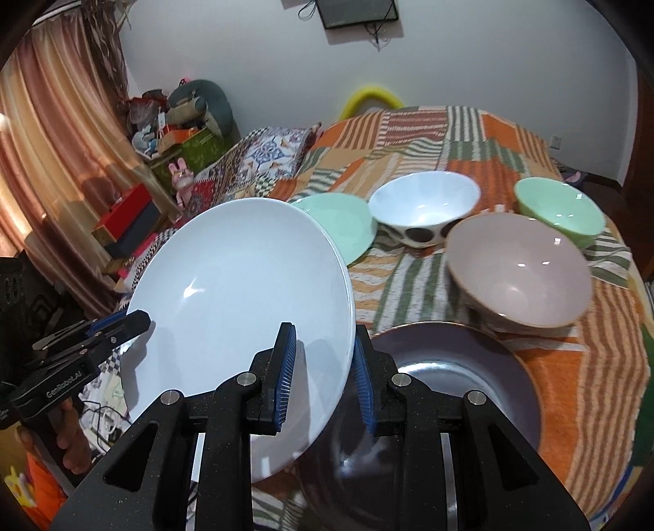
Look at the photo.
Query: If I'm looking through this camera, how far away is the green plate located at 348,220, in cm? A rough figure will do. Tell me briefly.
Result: Approximately 38 cm.
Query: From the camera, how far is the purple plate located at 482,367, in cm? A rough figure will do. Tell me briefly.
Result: I'd estimate 16 cm.
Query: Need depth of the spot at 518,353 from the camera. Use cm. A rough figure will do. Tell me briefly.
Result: Its depth is about 16 cm.
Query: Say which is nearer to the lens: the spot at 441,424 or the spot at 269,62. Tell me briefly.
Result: The spot at 441,424, it seems.
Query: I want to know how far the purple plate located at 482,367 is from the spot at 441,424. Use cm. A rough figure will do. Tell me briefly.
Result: roughly 14 cm
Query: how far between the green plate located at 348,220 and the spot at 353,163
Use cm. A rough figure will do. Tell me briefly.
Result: Around 23 cm.
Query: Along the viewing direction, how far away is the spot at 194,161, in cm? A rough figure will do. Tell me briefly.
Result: Approximately 127 cm.
